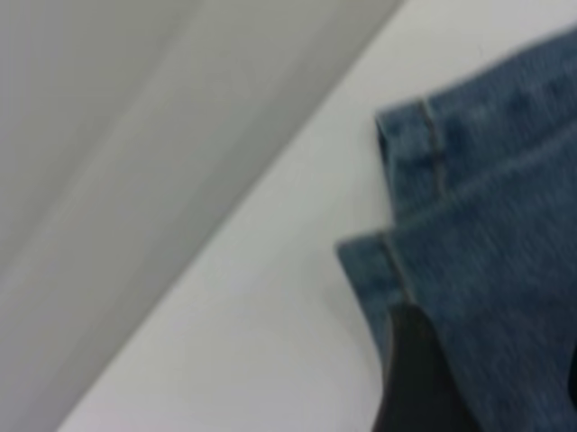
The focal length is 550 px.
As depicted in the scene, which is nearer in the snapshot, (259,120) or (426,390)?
(426,390)

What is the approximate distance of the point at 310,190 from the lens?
0.795ft

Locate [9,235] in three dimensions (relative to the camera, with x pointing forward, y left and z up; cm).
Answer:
(29.0, 14.8, -0.6)

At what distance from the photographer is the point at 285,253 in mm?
240

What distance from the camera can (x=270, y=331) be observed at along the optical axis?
232 mm

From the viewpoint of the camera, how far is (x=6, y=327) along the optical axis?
30.3cm

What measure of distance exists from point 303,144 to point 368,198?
0.136 feet

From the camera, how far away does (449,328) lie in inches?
8.08

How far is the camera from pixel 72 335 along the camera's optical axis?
29.3 cm

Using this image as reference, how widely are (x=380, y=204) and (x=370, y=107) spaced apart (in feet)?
0.148

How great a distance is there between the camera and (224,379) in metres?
0.234

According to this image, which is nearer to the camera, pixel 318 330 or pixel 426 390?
pixel 426 390

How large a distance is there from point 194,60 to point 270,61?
0.129 ft

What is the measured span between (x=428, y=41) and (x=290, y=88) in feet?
0.222

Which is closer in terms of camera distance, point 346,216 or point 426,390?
point 426,390

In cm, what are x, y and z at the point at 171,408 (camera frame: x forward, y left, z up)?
(24.2, 5.3, -8.0)

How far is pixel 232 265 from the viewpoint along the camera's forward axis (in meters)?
0.249

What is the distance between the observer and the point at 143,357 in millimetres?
255

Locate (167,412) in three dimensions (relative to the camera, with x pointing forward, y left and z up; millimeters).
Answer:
(242, 55, -82)

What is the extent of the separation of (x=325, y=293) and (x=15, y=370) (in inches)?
7.24

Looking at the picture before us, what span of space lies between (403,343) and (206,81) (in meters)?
0.215
